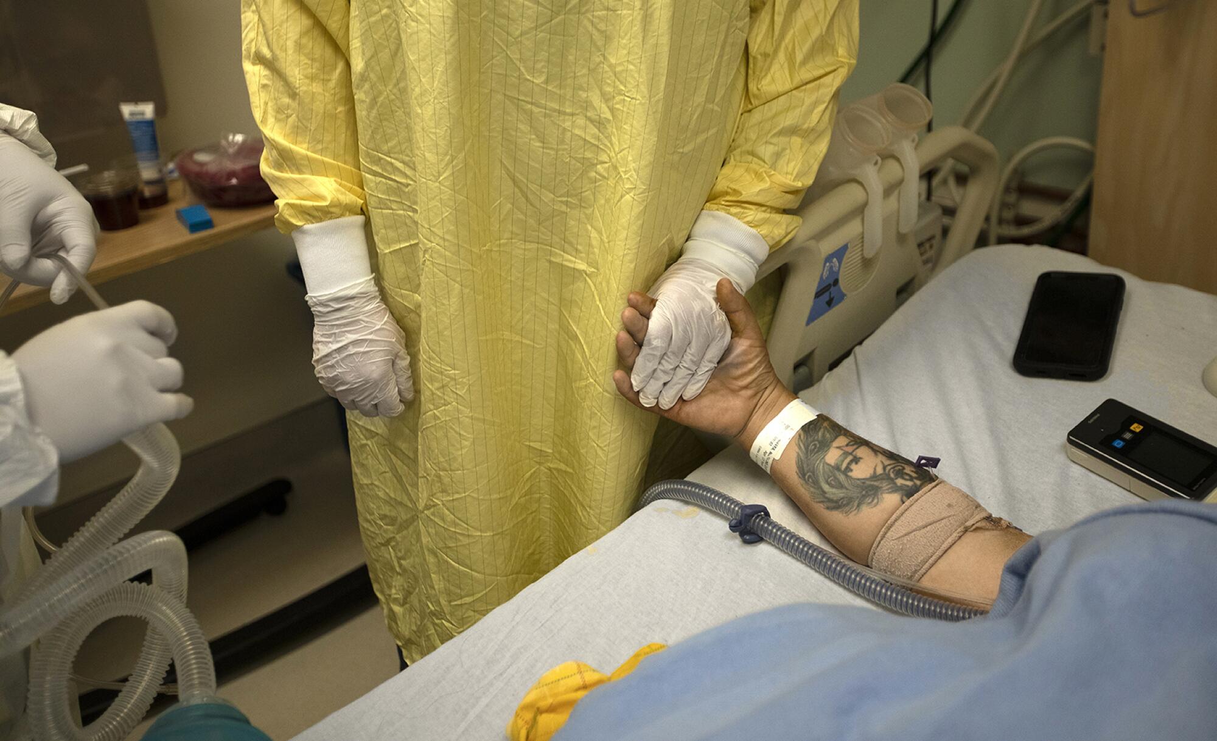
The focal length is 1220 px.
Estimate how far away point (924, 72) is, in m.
2.12
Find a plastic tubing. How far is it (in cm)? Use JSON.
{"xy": [815, 556], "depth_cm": 118.1}
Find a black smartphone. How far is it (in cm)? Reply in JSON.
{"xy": [1070, 326], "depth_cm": 147.8}
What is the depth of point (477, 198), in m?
1.22
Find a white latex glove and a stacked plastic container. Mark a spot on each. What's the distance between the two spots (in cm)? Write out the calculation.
White latex glove: pixel (693, 310), depth ≈ 122.4 cm
Stacked plastic container: pixel (866, 151), depth ≈ 143.5 cm
Gap across the image ≈ 29.5 cm
Depth gap = 143.5 - 122.4 = 21.1 cm
Total distance = √(gap across the image² + depth gap²) = √(29.5² + 21.1²) = 36.3 cm
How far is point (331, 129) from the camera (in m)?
1.24
